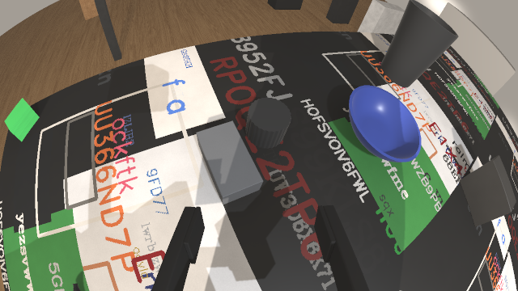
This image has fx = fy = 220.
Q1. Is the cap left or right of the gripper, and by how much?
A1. 0.6 centimeters right

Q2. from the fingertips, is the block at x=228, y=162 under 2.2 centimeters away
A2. no

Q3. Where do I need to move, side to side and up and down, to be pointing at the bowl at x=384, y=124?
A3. 13.6 centimeters right, 2.2 centimeters up

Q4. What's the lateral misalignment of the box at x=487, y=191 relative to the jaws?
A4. 27.2 centimeters right

